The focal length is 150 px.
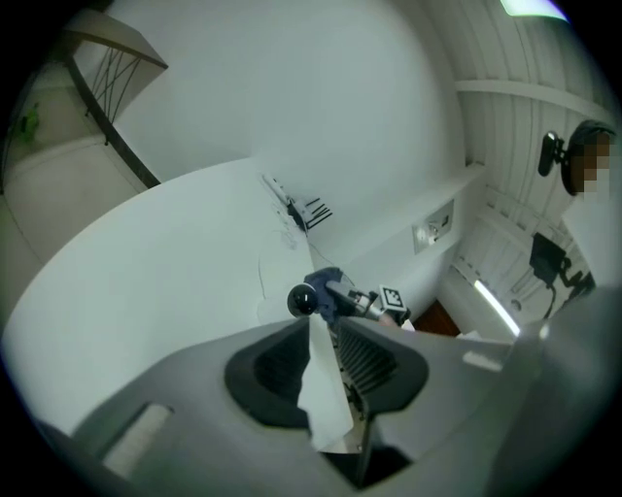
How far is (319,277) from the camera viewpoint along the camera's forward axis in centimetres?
34.0

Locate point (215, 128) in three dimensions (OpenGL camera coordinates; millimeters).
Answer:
(-632, 743, -654)

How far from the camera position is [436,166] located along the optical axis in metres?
1.082

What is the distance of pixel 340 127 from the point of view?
82.0 cm

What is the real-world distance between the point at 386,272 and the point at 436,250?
30.72 inches

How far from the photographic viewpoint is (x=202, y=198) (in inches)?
10.75

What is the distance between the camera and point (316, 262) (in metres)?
1.325

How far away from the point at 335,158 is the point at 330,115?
295 millimetres

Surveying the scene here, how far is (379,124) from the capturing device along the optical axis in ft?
2.719

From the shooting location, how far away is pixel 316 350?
1.112ft

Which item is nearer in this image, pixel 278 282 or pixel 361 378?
pixel 361 378

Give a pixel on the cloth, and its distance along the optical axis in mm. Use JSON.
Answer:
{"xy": [325, 281], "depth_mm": 338}

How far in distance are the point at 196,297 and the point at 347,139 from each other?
1154 mm

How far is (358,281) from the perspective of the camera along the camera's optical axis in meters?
1.519

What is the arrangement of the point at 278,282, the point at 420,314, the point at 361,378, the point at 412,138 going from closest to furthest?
the point at 361,378 → the point at 278,282 → the point at 412,138 → the point at 420,314

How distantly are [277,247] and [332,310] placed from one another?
0.289 meters

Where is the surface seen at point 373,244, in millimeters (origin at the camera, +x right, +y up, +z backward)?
(512, 26, -1260)

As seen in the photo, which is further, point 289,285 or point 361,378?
point 289,285
